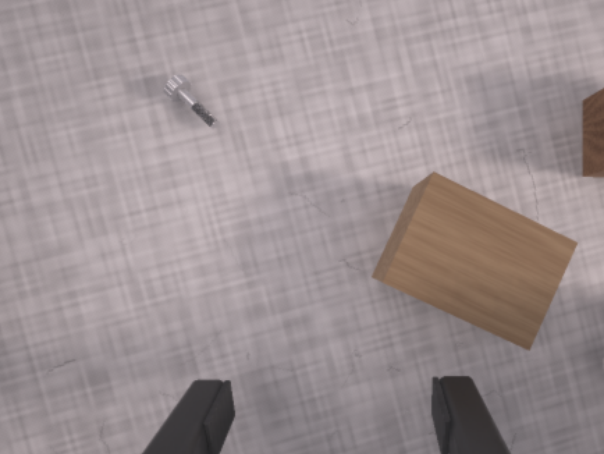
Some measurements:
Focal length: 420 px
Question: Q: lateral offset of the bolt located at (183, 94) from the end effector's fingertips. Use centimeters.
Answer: left 5.6 centimeters

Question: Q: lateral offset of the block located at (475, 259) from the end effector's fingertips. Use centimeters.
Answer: right 4.5 centimeters

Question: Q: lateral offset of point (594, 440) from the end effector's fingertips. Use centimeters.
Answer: right 10.3 centimeters

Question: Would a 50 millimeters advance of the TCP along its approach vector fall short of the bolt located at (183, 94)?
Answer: yes

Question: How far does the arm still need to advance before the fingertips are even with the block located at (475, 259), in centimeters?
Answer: 2.8 centimeters

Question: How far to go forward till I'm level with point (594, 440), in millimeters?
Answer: 38 millimeters

